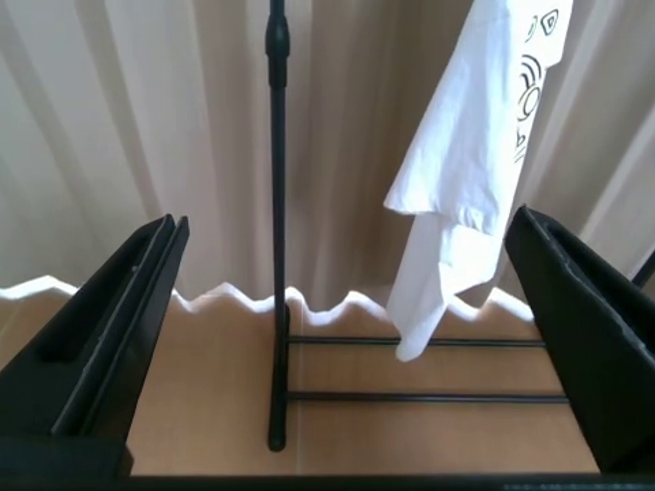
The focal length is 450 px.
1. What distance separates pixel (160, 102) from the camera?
I'd estimate 87.9 cm.
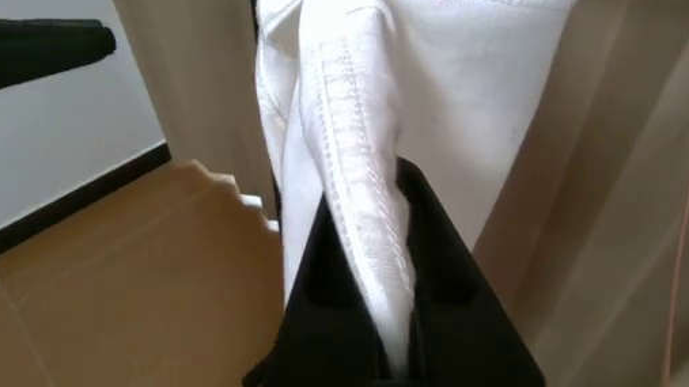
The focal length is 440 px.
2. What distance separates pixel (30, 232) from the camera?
I'd estimate 162.1 cm.
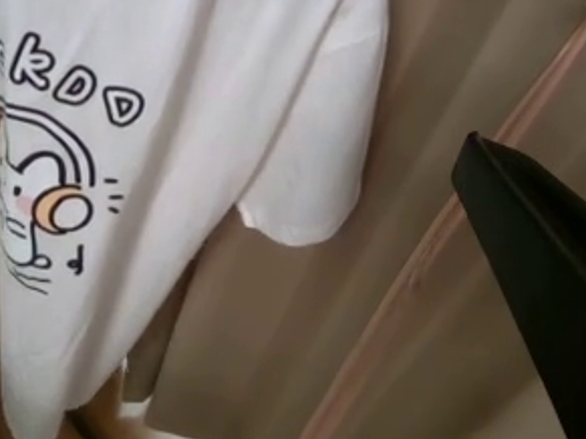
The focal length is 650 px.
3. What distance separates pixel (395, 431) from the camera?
I'd estimate 85.9 cm.
